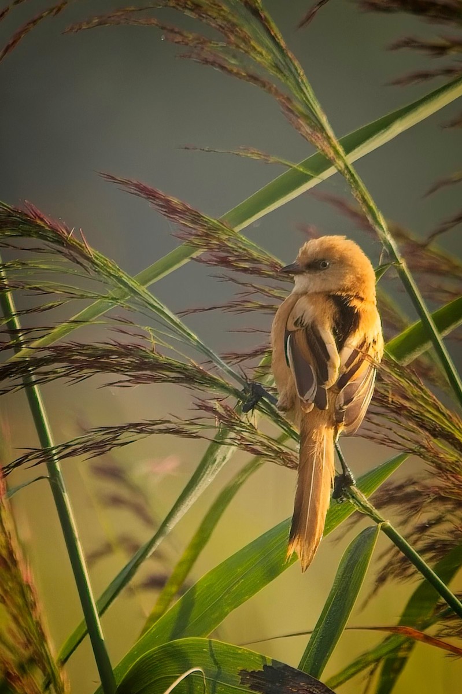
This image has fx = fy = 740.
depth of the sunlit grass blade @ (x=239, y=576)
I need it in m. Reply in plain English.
0.320 m.
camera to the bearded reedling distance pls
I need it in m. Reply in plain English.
The camera is 0.312 m from the bearded reedling.
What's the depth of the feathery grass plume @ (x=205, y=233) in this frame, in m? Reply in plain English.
Approximately 0.325 m.
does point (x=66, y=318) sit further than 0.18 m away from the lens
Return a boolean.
true
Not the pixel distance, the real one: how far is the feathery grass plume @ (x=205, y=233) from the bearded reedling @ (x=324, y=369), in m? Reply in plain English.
Looks like 0.079 m.
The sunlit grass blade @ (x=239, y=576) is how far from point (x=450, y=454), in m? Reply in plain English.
0.104 m or so.
